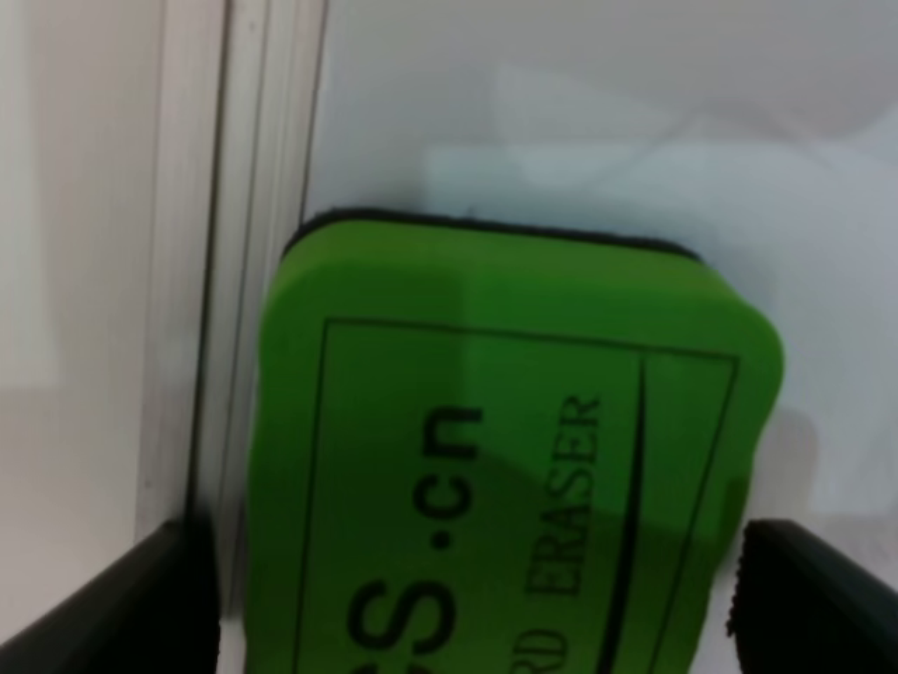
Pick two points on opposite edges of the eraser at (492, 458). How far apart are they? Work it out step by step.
Real span ≈ 5.4 cm
Edges: (252, 436), (748, 483)
Span in pixels = √((748 - 252)² + (483 - 436)²) = 498 px
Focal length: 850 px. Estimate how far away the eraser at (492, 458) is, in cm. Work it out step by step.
Distance = focal length × real span / span in pixels = 850 × 5.4 / 498 = 9.2 cm
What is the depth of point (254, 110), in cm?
9.3
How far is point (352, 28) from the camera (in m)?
0.090
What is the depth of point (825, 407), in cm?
11.4
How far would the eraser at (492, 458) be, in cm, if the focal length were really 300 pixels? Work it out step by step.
Distance = focal length × real span / span in pixels = 300 × 5.4 / 498 = 3.3 cm
